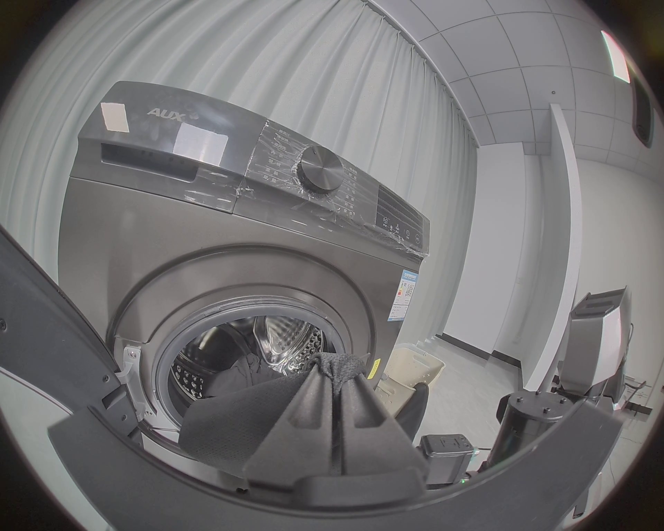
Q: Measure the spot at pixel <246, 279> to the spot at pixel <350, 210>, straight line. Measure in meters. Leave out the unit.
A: 0.16
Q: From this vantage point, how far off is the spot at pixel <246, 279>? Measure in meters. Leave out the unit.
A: 0.21
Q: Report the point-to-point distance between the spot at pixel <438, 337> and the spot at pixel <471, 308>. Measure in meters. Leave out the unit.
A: 0.56
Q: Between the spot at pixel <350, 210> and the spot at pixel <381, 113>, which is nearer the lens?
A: spot at pixel <350, 210>
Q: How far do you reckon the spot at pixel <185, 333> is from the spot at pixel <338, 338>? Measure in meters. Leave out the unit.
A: 0.23
